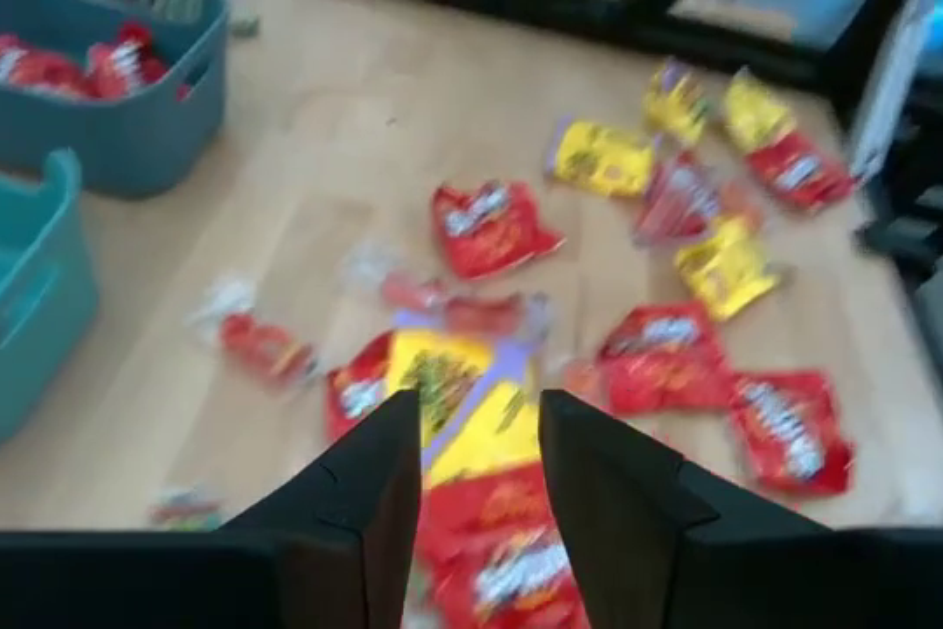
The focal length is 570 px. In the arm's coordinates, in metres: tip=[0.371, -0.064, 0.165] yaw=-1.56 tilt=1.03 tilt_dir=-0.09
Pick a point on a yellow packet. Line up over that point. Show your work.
Yellow packet: pixel (458, 393)
Spot straight below the gripper: (397, 608)
Gap right in the picture ≈ 0.025 m
Gap up in the picture ≈ 0.097 m
Picture right, in the arm's axes = (cos(yaw), sin(yaw)) = (cos(-1.56), sin(-1.56)) = (0.011, -1.000)
Picture up, in the arm's axes = (-sin(yaw), cos(yaw)) = (1.000, 0.011)
Move = gap right * picture right + gap up * picture up = 0.025 * (0.011, -1.000) + 0.097 * (1.000, 0.011) = (0.097, -0.024) m
Target = tip + move = (0.371, -0.064) + (0.097, -0.024) = (0.468, -0.088) m
Length of the move = sqrt(0.097^2 + (-0.024)^2) = 0.100 m
Lined up already (within 0.02 m)? 0.100 >= 0.02, so no
